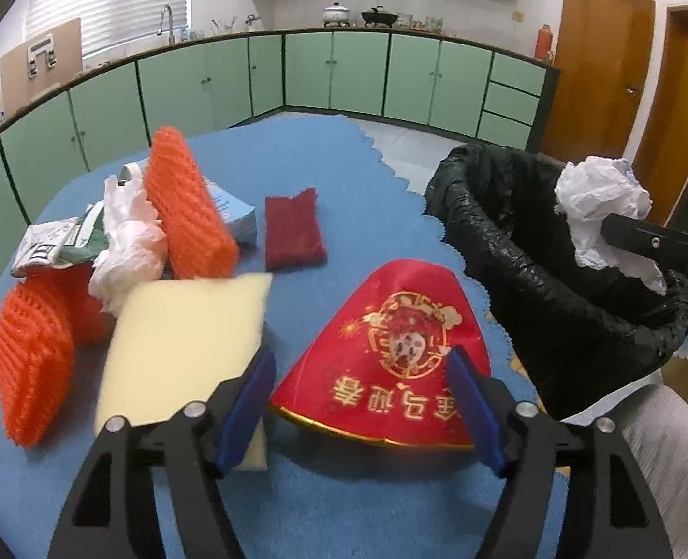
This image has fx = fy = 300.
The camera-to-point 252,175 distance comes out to 291 millimetres.
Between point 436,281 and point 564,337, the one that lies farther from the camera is point 564,337.
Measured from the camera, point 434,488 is 101 millimetres away.
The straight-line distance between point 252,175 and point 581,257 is 301 millimetres.
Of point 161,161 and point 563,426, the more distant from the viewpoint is point 161,161.
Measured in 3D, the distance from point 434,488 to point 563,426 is 68 millimetres.
